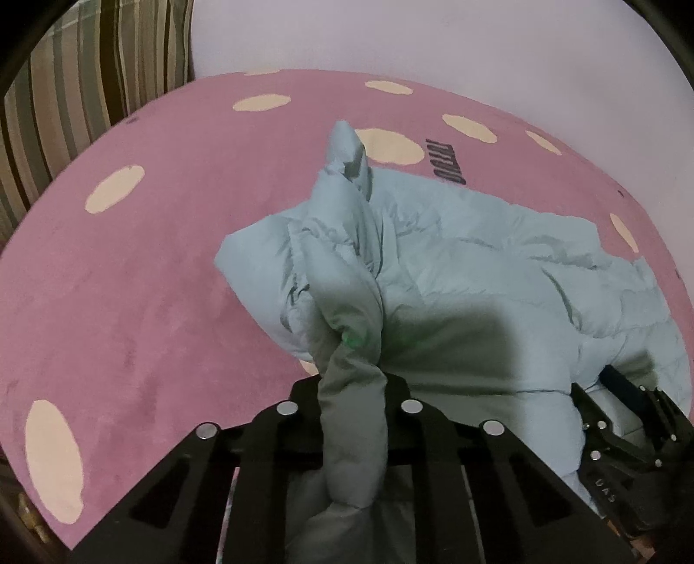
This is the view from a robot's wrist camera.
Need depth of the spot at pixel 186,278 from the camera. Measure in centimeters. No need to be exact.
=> Depth: 17cm.
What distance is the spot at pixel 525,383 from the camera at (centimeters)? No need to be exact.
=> It's about 12cm away.
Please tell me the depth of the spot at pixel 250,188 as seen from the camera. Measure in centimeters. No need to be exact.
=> 23cm from the camera.
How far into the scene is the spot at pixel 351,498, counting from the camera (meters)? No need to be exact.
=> 0.06m, roughly.
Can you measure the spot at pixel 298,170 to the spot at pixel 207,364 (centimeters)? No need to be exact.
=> Just about 20cm.
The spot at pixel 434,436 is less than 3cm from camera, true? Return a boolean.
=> False
